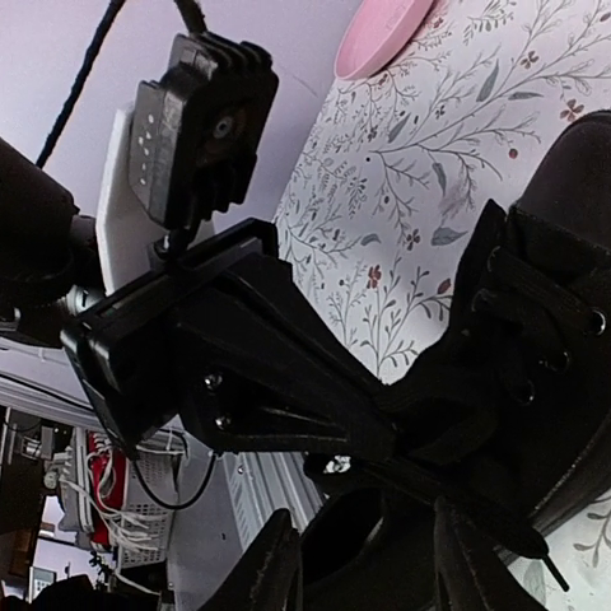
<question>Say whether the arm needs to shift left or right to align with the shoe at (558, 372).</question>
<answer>Right</answer>
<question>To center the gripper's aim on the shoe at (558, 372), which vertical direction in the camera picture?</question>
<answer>Up</answer>
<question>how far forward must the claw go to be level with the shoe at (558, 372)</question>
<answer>Roughly 4.0 cm</answer>
